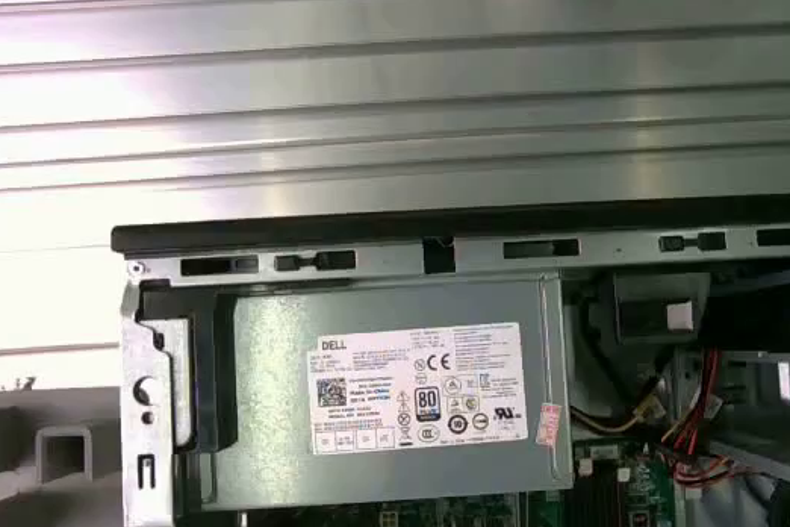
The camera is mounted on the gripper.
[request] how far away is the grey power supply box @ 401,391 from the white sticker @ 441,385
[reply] 1.4cm
